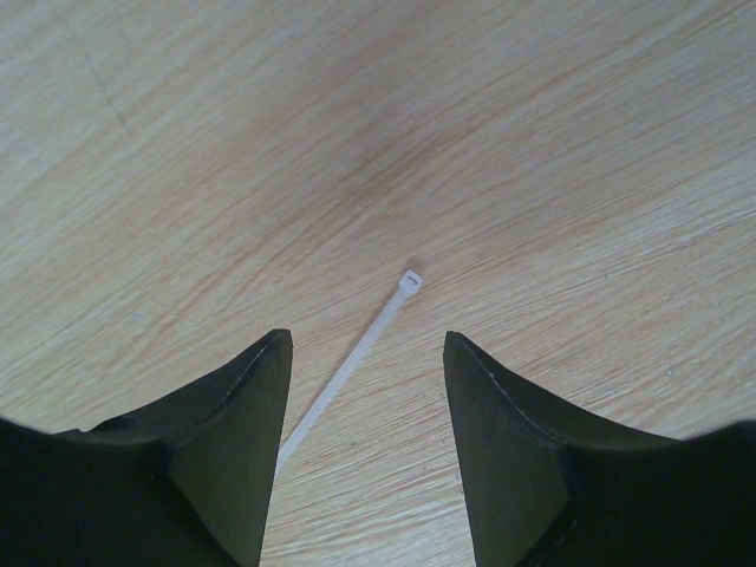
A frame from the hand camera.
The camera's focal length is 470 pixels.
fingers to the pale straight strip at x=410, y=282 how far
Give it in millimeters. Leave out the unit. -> 48
